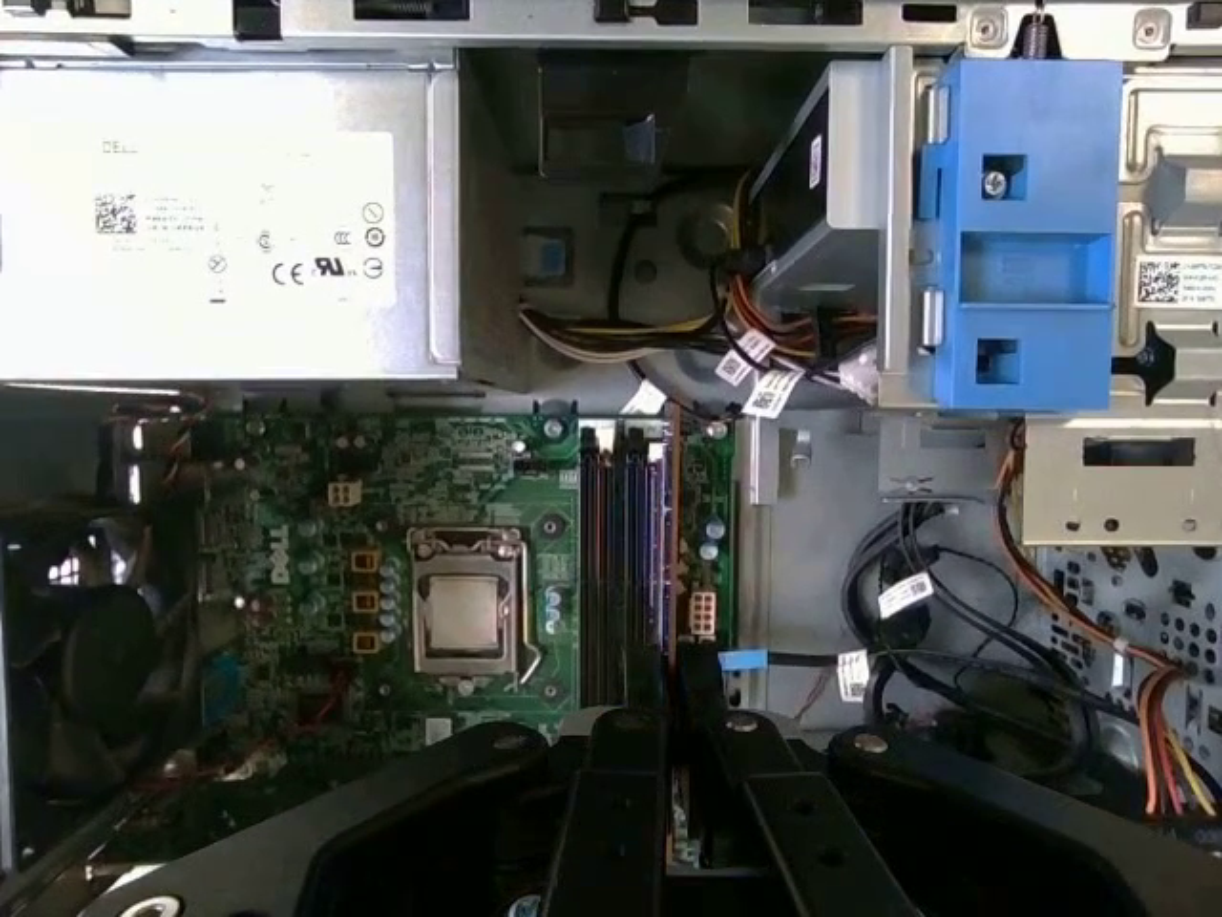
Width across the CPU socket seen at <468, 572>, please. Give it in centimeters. 5.1 centimeters.
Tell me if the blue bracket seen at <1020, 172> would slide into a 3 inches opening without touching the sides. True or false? True.
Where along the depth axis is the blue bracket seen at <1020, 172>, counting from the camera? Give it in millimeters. 179 millimeters.
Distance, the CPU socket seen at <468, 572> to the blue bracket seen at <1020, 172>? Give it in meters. 0.253 meters.
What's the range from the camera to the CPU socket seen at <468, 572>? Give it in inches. 13.2 inches.
